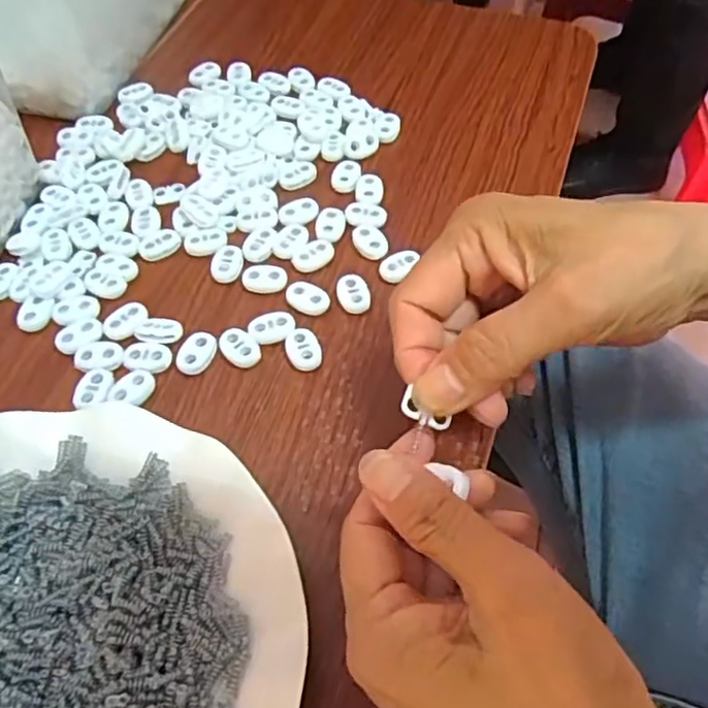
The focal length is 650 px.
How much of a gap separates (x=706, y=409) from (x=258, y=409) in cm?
28.3

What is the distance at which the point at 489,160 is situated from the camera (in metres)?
0.382

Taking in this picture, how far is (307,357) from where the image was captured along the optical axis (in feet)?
1.003

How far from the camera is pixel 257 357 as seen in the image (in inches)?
12.16

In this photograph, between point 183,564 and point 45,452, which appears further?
point 45,452

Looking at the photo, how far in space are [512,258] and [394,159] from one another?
175mm

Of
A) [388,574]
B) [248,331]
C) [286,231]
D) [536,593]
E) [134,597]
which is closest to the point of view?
[536,593]

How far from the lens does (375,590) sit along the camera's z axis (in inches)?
7.90

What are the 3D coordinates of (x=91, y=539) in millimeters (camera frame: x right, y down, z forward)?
(-99, 70, 246)

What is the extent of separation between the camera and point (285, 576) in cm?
23.5

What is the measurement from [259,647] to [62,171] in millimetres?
291

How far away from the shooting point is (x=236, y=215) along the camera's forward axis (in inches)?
14.11

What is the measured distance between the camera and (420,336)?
0.241m

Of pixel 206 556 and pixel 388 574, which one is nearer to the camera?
pixel 388 574

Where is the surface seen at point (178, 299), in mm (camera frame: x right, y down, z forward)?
(-90, -28, 333)

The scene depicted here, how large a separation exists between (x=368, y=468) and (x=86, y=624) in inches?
4.58

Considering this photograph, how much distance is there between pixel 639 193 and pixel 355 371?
3.118 feet

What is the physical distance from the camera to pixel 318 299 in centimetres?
32.3

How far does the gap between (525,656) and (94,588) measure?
15.4 centimetres

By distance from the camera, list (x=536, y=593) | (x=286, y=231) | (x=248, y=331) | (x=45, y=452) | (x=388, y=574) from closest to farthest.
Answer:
(x=536, y=593) → (x=388, y=574) → (x=45, y=452) → (x=248, y=331) → (x=286, y=231)

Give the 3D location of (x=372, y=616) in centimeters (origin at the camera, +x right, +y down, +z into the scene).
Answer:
(0.5, 7.8, 19.4)

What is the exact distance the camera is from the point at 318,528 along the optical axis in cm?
26.4

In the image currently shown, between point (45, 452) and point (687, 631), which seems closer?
point (45, 452)
